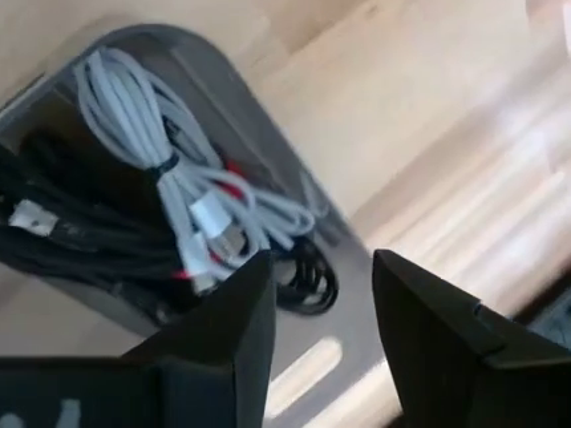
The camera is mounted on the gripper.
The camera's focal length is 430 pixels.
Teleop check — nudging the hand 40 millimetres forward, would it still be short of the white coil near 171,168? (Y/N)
Y

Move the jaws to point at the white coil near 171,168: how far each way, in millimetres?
left by 61 millimetres; up by 2 millimetres

